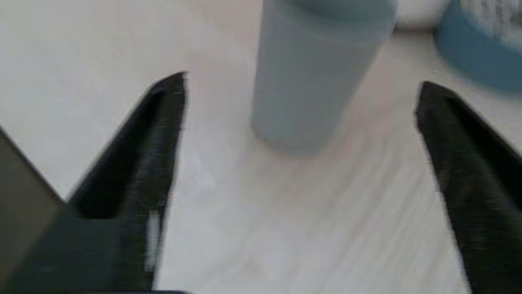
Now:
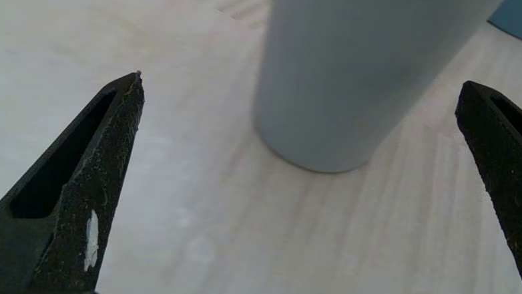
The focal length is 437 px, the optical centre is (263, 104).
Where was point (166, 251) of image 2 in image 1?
[188, 187]
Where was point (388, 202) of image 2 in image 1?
[329, 184]
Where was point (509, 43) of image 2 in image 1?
[470, 93]
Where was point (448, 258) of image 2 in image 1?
[358, 221]
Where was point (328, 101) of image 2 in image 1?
[290, 114]
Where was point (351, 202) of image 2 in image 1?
[305, 180]
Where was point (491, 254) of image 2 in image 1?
[390, 224]
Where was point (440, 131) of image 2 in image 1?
[384, 147]
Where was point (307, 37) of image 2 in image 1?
[275, 76]
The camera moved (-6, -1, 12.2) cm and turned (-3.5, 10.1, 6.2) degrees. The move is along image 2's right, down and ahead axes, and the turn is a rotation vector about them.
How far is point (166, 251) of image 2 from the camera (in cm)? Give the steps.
In image 1: (188, 187)
Lens distortion: small
Corrected for the turn = (188, 187) rotated by (3.5, -10.1, -6.2) degrees = (115, 175)
Shift in y = 175 − 251 = -76 px
Pixels from centre = 175 − 104 = 71 px
Depth = (focal length × move down − pixels from centre × move ahead) ÷ shift = (437 × (-1) − 71 × 12.2) ÷ (-76) = (-437 − 866.2) ÷ (-76) = -1303.2 ÷ (-76) = 17.1 cm
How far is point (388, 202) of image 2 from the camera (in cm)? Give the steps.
In image 1: (329, 184)
Lens distortion: small
Corrected for the turn = (329, 184) rotated by (3.5, -10.1, -6.2) degrees = (258, 153)
Shift in x = 258 − 388 = -130 px
Pixels from centre = 258 − 263 = -5 px
Depth = (focal length × move right − pixels from centre × move ahead) ÷ shift = (437 × (-6) − (-5) × 12.2) ÷ (-130) = (-2622 − (-61)) ÷ (-130) = -2561 ÷ (-130) = 19.7 cm
